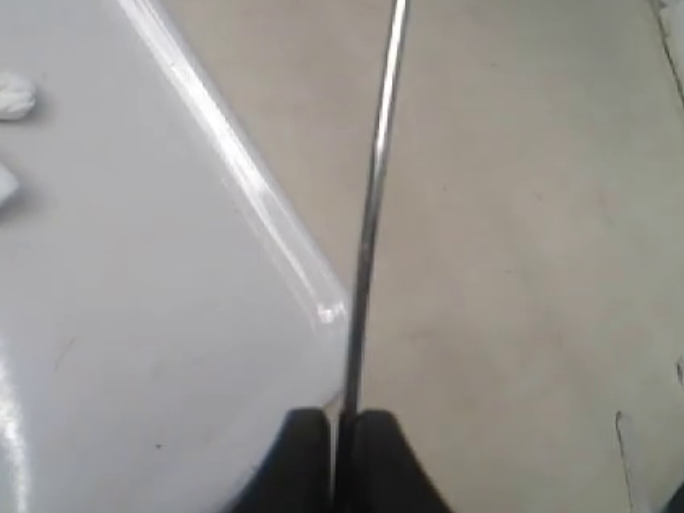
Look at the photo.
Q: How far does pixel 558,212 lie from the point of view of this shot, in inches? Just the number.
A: 18.1
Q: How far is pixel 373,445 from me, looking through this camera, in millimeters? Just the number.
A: 104
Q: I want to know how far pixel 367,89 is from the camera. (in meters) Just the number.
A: 0.378
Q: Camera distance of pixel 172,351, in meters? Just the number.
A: 0.259
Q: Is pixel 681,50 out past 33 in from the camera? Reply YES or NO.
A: NO
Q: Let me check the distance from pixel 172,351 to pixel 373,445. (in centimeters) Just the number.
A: 16.6
